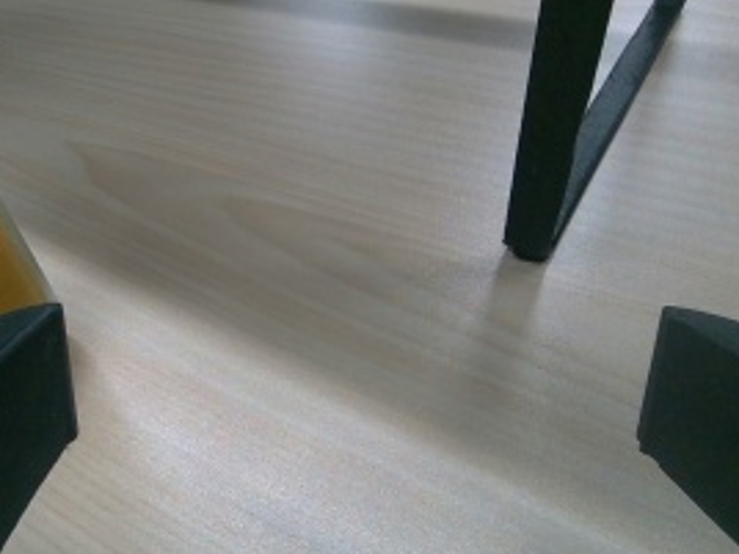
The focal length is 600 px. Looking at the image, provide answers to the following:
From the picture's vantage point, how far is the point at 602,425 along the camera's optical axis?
180 mm

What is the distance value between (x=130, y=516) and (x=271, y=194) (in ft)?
0.483

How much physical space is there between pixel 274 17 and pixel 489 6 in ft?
0.468

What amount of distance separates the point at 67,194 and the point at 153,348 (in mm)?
113

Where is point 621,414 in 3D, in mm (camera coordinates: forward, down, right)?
(182, 40, 72)

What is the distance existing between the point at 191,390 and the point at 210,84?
211 mm

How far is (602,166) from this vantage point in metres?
0.271

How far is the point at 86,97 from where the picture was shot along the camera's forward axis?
0.334 metres

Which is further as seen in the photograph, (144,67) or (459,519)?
(144,67)

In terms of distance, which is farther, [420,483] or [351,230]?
[351,230]

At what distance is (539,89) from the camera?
187 mm

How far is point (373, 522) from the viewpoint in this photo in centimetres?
16.0

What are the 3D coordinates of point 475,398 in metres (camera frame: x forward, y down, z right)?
(0.186, 0.037, 0.031)

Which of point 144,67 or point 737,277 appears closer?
point 737,277

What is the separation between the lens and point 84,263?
0.233 metres

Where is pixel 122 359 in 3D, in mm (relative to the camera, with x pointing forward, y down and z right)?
(200, 29, -86)

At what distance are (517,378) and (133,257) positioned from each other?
5.97 inches

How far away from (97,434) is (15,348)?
0.119 meters

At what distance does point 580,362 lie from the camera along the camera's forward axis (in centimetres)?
19.5

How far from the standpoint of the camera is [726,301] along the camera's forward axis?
0.214 meters

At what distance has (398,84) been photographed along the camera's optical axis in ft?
1.083

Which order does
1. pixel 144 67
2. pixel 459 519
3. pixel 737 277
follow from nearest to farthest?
pixel 459 519, pixel 737 277, pixel 144 67

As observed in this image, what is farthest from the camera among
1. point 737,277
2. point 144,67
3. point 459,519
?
point 144,67
